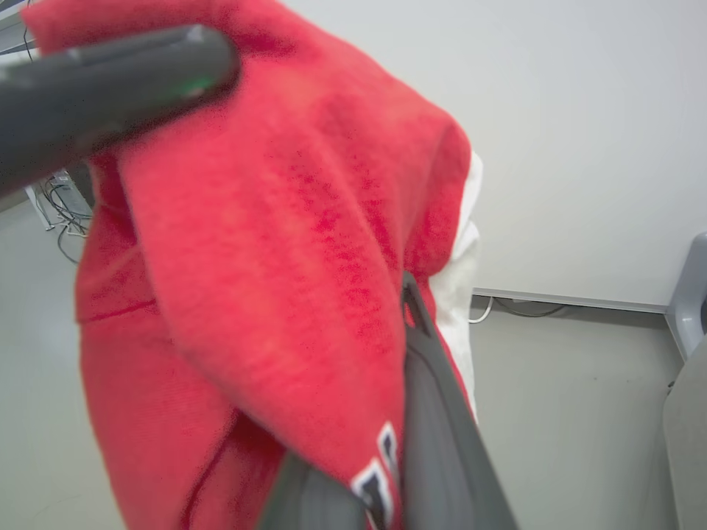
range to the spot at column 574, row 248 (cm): 60
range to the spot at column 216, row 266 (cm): 6
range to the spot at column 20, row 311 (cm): 119
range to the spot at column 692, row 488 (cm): 31
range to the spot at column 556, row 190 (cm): 56
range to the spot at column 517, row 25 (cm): 45
